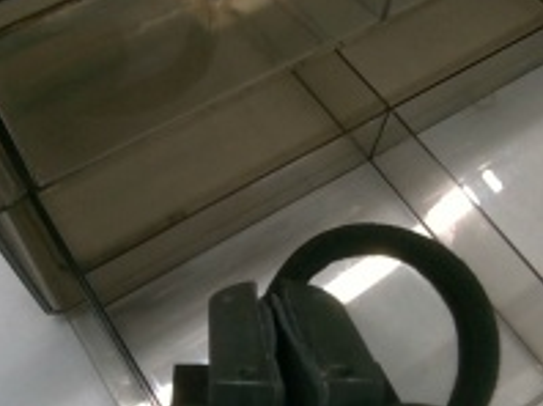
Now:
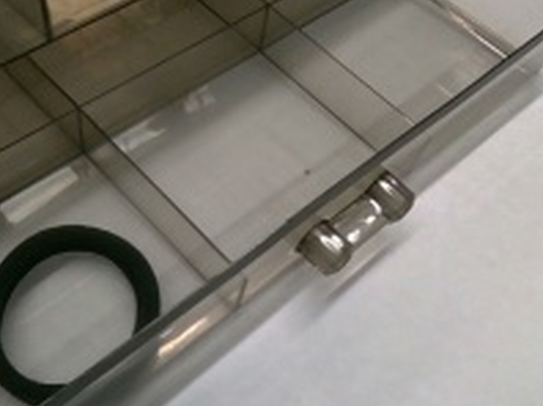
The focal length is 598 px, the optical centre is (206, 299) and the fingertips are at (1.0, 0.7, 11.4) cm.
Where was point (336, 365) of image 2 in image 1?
out of view
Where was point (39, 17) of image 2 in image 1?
[383, 0]
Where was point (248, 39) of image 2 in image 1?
out of view
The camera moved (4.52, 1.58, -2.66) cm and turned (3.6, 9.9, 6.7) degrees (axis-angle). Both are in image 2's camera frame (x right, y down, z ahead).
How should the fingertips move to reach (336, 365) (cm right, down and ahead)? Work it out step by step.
Match in image 1: out of view, so can't triangulate
Estimated depth ≈ 15.2 cm
Right of the camera = (x - centre x) * depth / focal length = (336 - 206) * 15.2 / 598 = 3.3 cm
Down from the camera = (y - centre y) * depth / focal length = (365 - 299) * 15.2 / 598 = 1.7 cm
Offset = (right, down, depth) - fingertips = (3.3, 1.7, 15.2) - (1.0, 0.7, 11.4) = (2.3, 1.0, 3.8) cm
Would closing now pinch that exact spot? no
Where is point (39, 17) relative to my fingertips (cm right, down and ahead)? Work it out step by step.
Match in image 1: (383, 0)
Lens distortion: small
Corrected for the turn = (383, 0) rotated by (-3.6, -9.9, -6.7) degrees = (240, 42)
Shift in x = 240 - 39 = 201 px
Pixels from centre = 240 - 206 = 34 px
Depth = (focal length * move right - pixels from centre * move ahead) / shift = (598 * 4.52 - 34 * (-2.66)) / 201 = (2702.96 - (-90.44)) / 201 = 2793.4 / 201 = 13.9 cm
Right of the camera = (x - centre x) * depth / focal length = (39 - 206) * 13.9 / 598 = -3.9 cm
Down from the camera = (y - centre y) * depth / focal length = (17 - 299) * 13.9 / 598 = -6.6 cm
Offset = (right, down, depth) - fingertips = (-3.9, -6.6, 13.9) - (1.0, 0.7, 11.4) = (-4.9, -7.3, 2.5) cm
Would closing now pinch that exact spot? no
